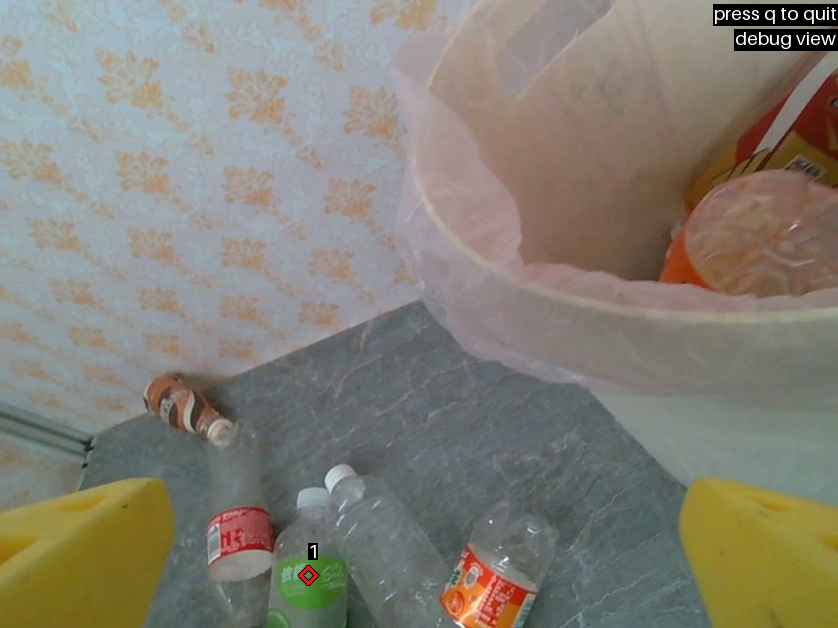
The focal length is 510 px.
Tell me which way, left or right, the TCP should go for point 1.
left
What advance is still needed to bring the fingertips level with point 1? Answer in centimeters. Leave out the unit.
21.5
